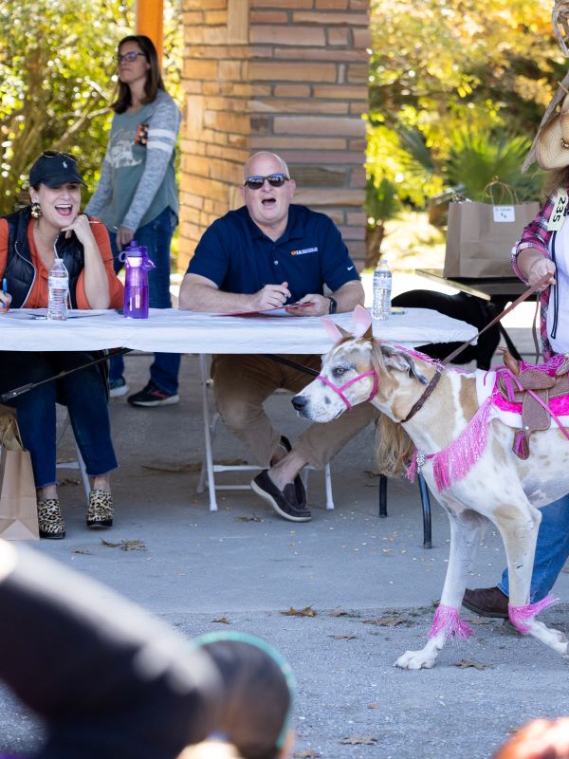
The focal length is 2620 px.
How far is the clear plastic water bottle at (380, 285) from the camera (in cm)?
1086.3
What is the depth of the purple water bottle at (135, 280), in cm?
1064.8
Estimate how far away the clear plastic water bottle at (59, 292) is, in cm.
1030.9
